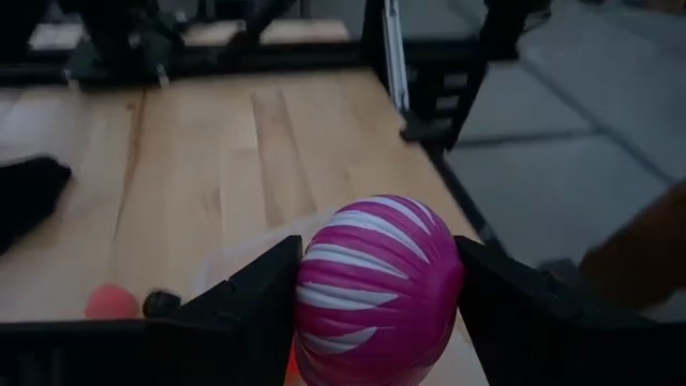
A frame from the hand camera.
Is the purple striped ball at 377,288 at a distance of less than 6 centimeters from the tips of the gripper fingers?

Yes

